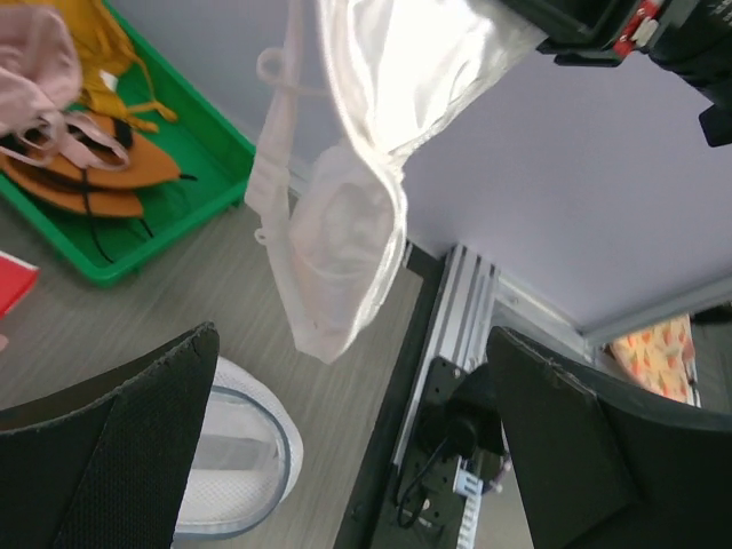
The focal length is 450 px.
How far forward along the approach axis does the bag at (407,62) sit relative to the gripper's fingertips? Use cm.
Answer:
9.9 centimeters
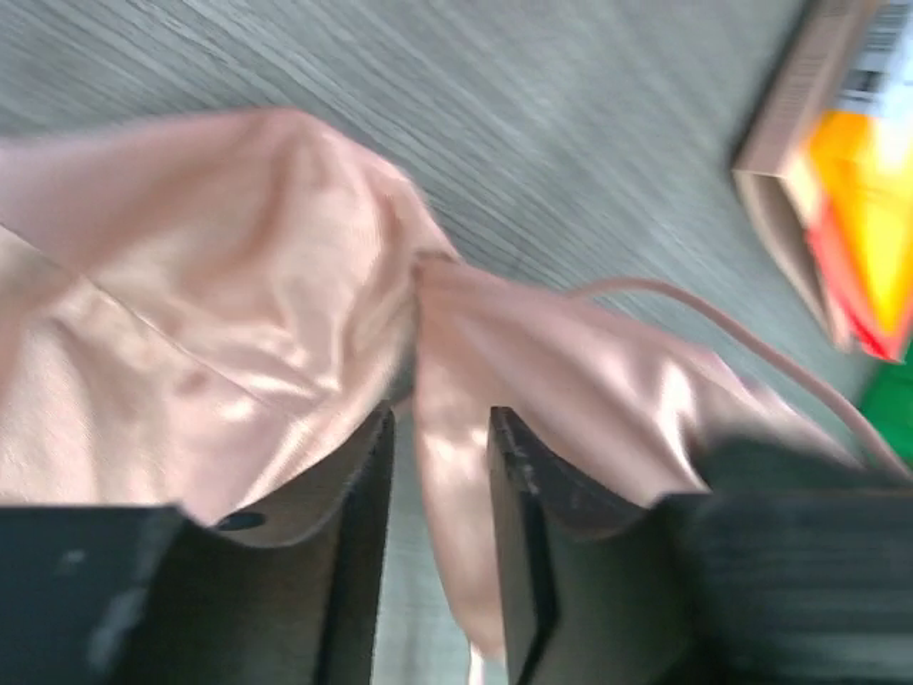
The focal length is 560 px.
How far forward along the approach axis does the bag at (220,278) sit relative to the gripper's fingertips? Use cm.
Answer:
3.7 centimeters
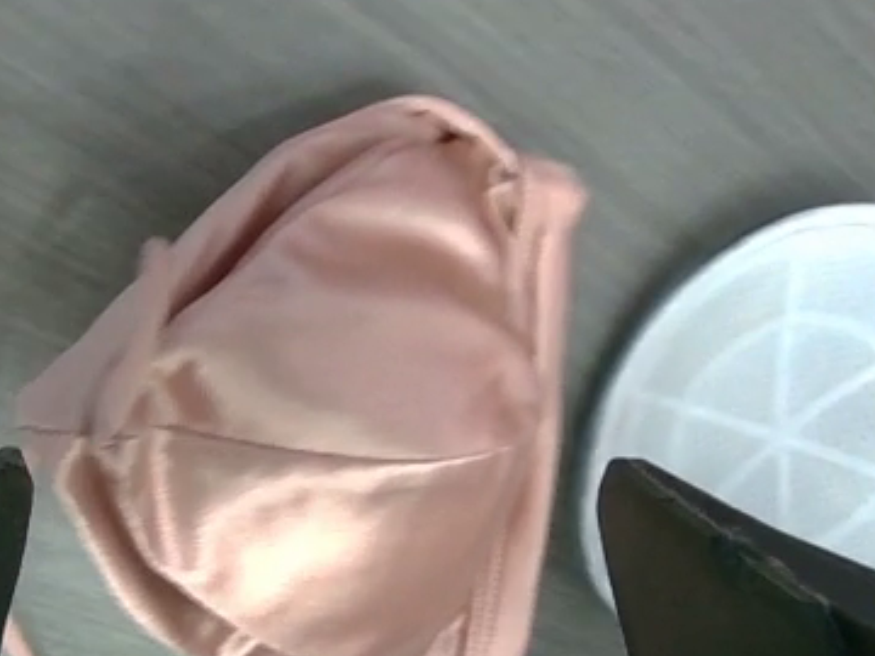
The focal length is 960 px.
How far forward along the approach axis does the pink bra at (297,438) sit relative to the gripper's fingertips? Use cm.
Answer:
2.2 centimeters
